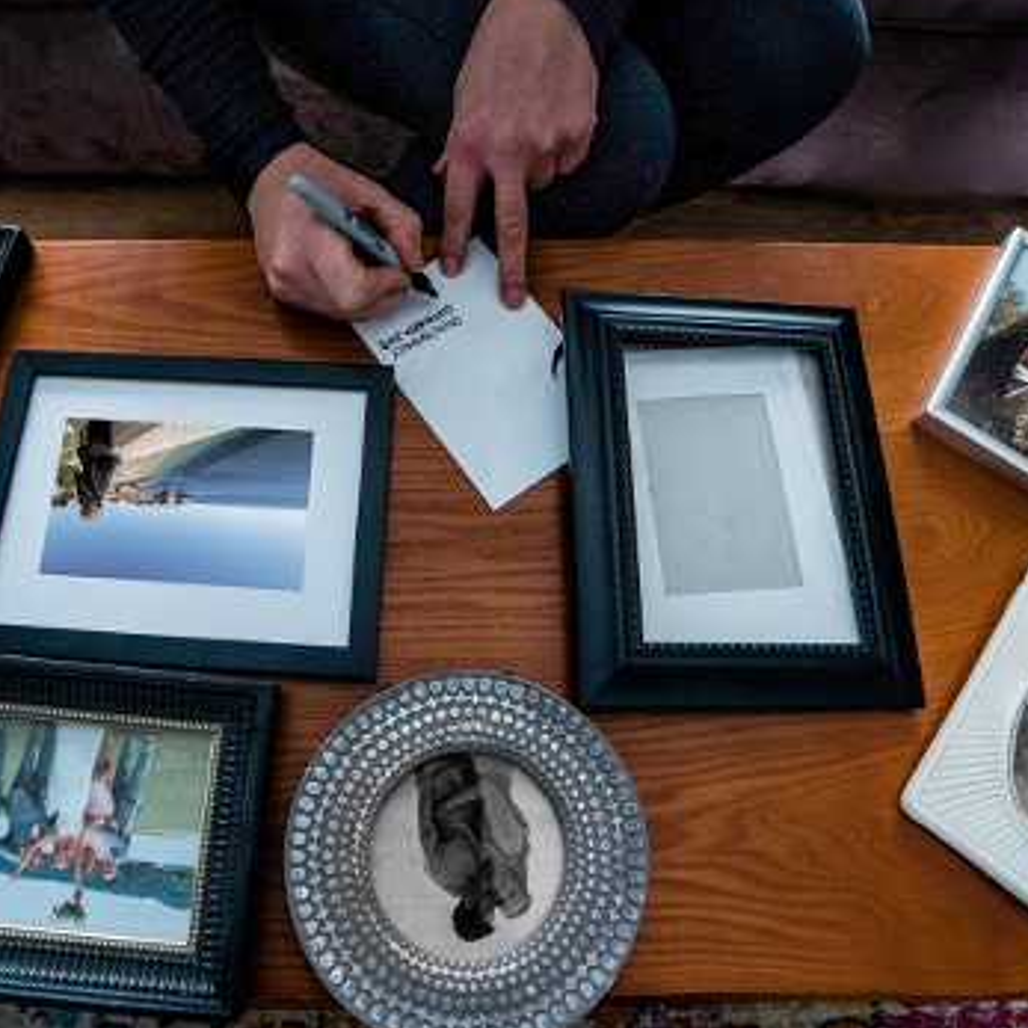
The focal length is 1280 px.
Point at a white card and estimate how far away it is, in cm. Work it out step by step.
Location: (481, 377)
Opposite edges: (428, 268), (537, 481)
Size in the image = √((537 − 428)² + (481 − 268)²) = 239 px
Real size ≈ 15.7 cm
Depth = focal length × real size / size in the image = 1280 × 15.7 / 239 = 84.1 cm
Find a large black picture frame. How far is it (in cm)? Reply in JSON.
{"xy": [34, 928], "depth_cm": 69.5}
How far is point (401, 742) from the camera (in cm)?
71.5
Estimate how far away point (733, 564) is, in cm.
78.4
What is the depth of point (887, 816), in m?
0.731
